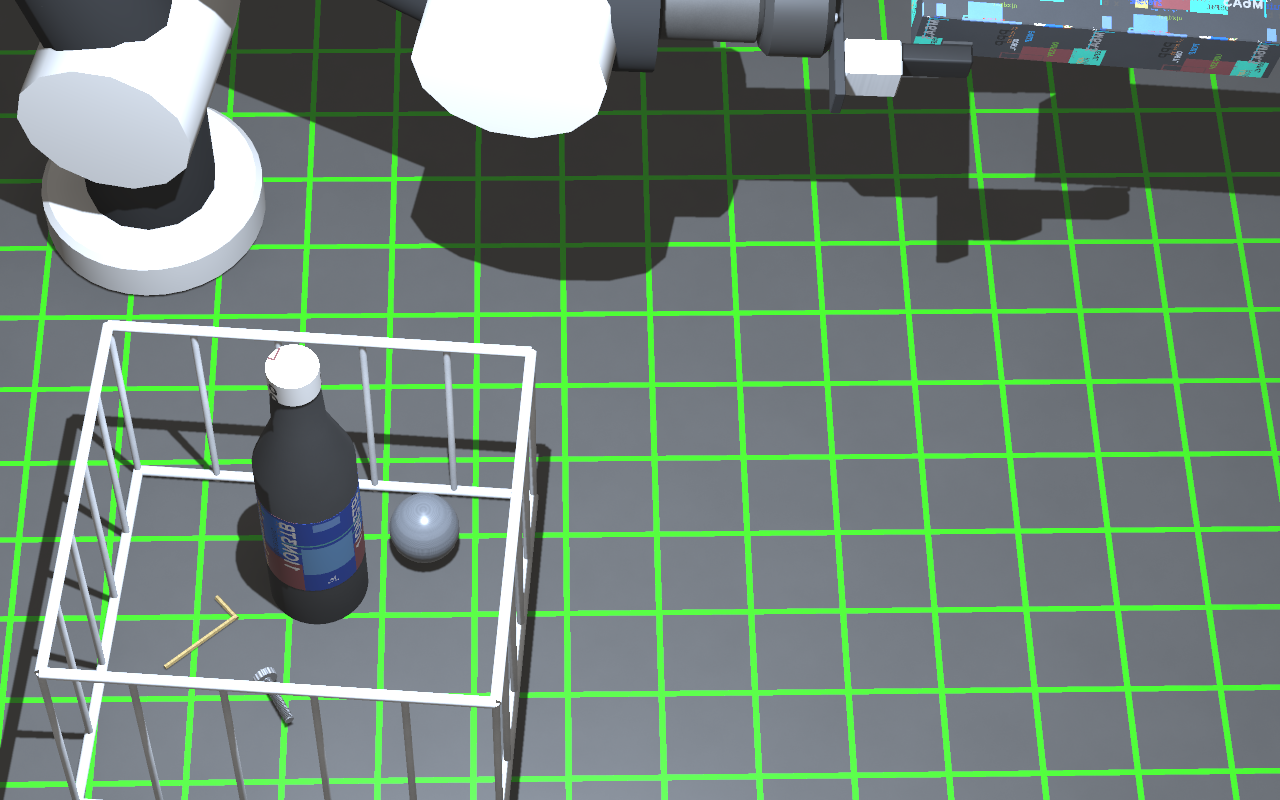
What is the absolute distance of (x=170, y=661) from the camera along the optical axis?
6.152 feet

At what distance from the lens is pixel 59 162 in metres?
1.944

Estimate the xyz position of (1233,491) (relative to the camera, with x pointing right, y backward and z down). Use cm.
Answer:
(37.3, -196.2, 5.8)

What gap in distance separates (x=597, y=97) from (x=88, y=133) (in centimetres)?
37.2

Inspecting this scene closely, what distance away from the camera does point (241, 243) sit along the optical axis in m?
2.034

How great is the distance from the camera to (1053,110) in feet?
7.001

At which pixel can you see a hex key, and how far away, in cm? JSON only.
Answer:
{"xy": [208, 635], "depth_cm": 188.6}

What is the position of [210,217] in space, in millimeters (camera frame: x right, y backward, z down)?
(-279, -2024, -118)

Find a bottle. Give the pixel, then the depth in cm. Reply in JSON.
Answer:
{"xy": [308, 496], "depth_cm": 177.8}

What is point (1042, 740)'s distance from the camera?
1.860 m

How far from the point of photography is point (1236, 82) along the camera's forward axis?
84.69 inches

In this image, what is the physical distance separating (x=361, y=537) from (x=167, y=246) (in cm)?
27.4

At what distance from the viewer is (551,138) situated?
2.111 metres

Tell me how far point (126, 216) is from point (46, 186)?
66 millimetres

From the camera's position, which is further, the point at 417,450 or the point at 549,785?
the point at 417,450

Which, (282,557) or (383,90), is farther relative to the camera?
(383,90)

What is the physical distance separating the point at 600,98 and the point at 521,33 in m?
0.062

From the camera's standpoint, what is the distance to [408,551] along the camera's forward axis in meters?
1.896

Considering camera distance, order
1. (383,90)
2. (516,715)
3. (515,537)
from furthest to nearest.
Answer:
(383,90) > (516,715) > (515,537)
